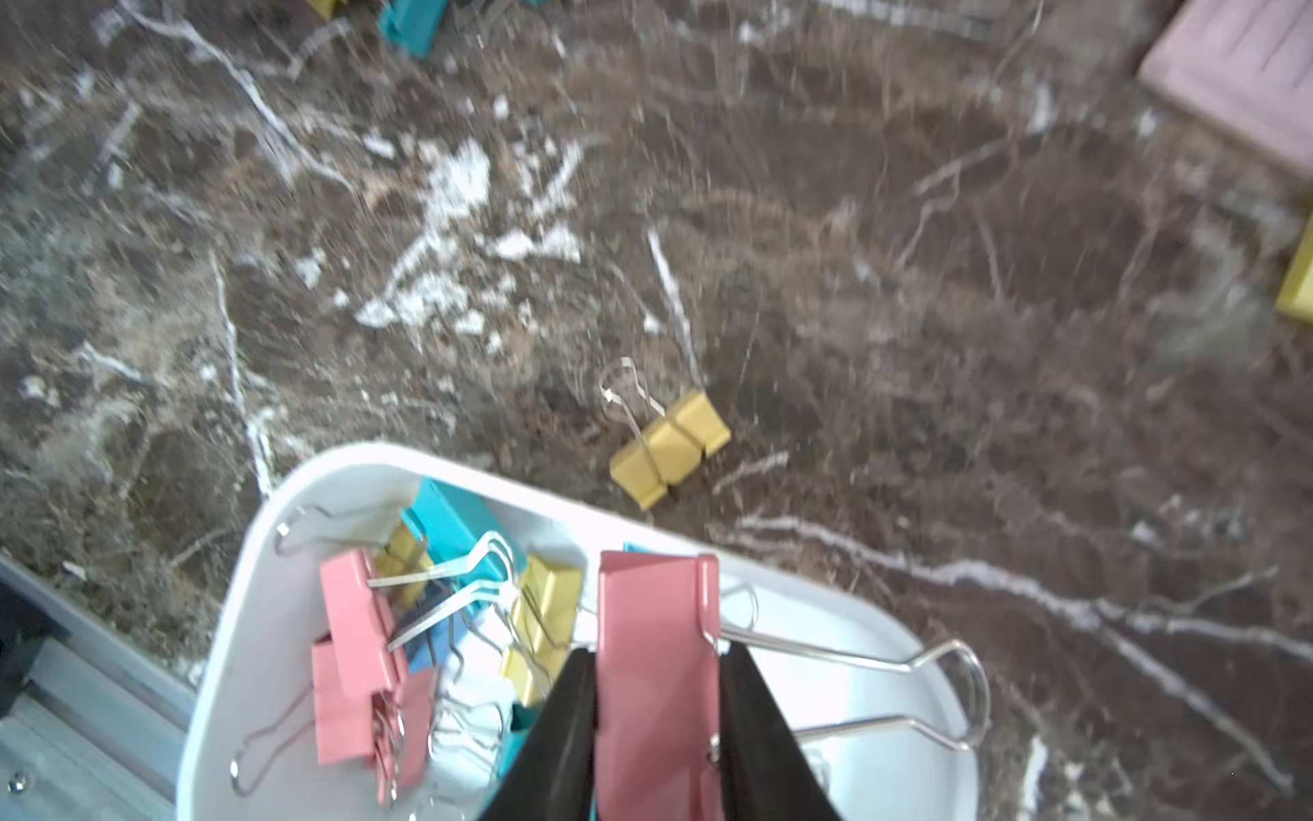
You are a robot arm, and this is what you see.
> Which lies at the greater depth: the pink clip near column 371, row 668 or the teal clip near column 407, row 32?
the teal clip
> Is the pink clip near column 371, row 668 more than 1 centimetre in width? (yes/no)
yes
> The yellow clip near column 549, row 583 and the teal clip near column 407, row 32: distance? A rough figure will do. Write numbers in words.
twenty-six centimetres
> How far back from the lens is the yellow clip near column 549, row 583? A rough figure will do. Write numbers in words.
nineteen centimetres
